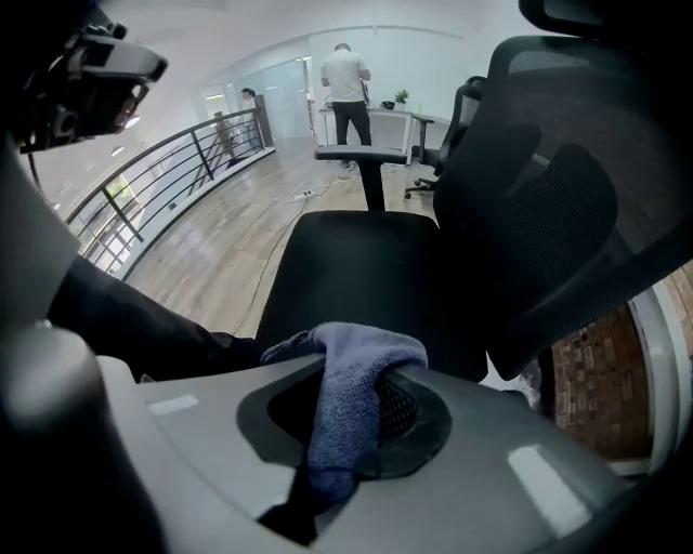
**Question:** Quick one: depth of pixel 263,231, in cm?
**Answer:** 119.7

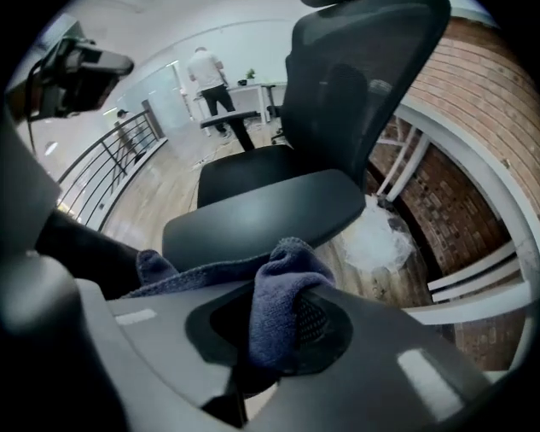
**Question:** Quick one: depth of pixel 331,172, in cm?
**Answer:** 14.8

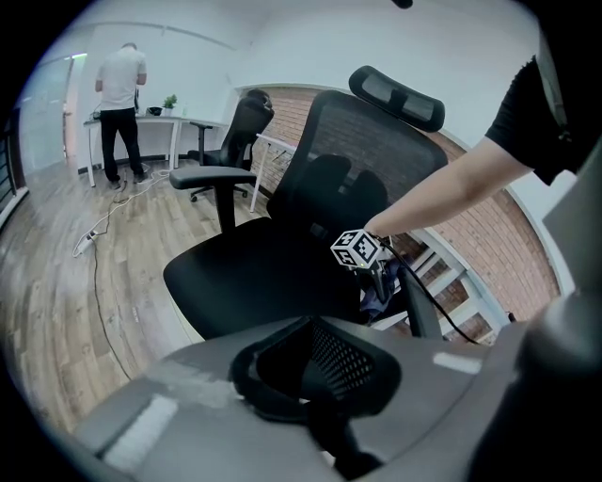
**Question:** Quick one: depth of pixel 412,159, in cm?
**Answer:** 35.1

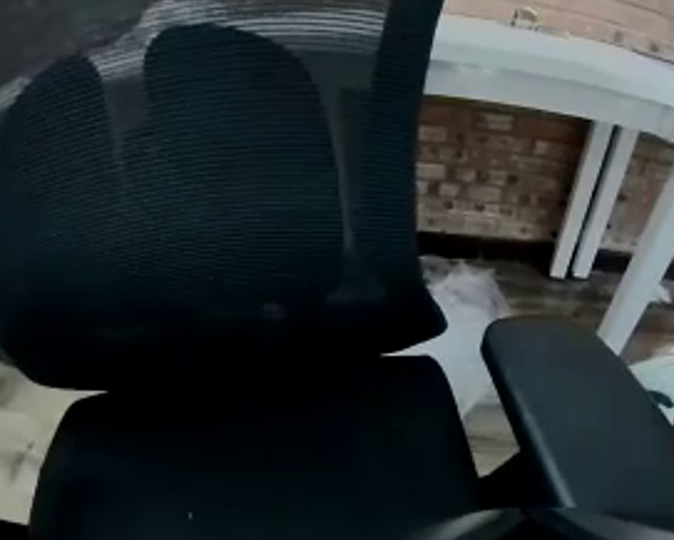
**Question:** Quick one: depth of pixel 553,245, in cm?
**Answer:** 112.1

